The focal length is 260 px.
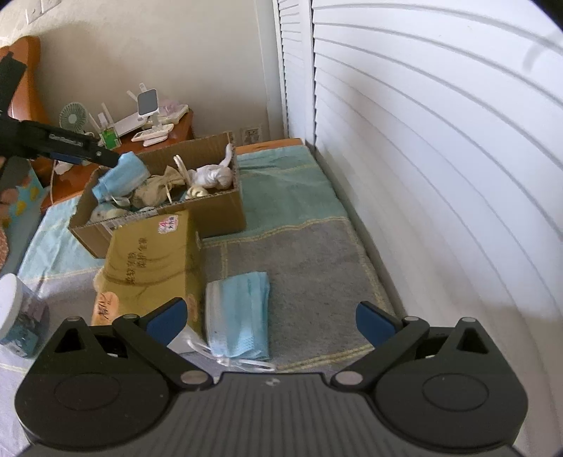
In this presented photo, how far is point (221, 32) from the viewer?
0.652 metres

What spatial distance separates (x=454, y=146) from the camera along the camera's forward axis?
5.05 inches

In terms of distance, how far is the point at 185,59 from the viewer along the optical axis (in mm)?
699

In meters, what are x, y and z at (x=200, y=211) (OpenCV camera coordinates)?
(-0.077, -0.034, 0.276)

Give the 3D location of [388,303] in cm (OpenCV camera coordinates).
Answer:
(11.5, 6.1, 23.6)

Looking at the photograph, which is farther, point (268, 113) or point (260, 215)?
point (268, 113)

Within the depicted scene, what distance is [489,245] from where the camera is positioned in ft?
0.377

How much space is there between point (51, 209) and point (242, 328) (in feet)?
1.743

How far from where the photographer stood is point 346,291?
0.796 feet

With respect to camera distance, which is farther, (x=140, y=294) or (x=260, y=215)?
(x=260, y=215)

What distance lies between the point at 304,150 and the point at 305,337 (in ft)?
1.042

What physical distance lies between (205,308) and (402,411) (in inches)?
7.81

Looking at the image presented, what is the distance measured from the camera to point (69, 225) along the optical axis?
257mm

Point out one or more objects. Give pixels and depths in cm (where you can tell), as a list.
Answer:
- crumpled blue face mask (121, 175): 30.8 cm
- yellow-brown carton (151, 256): 22.2 cm
- cardboard box (225, 210): 28.3 cm
- white lid (6, 303)

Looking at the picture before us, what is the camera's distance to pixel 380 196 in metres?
0.257

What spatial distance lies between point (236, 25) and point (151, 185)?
2.330 ft

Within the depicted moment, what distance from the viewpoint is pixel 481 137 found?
0.337ft

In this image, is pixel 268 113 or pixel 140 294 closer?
pixel 140 294
